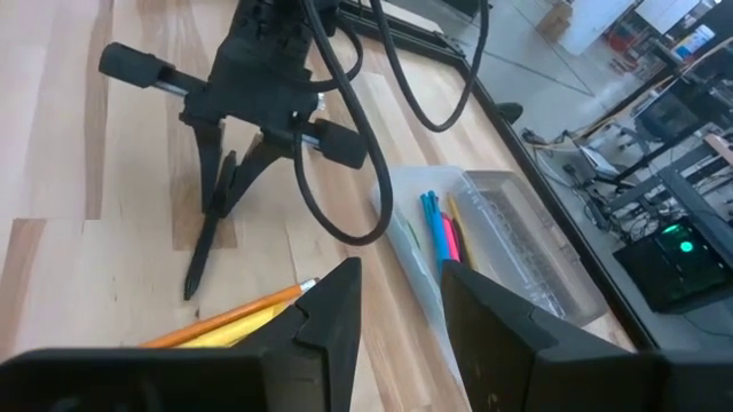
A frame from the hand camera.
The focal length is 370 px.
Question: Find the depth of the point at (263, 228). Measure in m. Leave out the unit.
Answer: 0.315

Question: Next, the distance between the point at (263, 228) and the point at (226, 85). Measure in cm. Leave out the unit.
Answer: 12.2

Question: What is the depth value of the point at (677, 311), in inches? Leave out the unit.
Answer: 90.9

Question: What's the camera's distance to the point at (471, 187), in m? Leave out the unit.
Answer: 0.442

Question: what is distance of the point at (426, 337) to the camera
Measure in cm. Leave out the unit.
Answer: 33.1

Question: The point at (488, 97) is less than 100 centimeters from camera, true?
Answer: yes

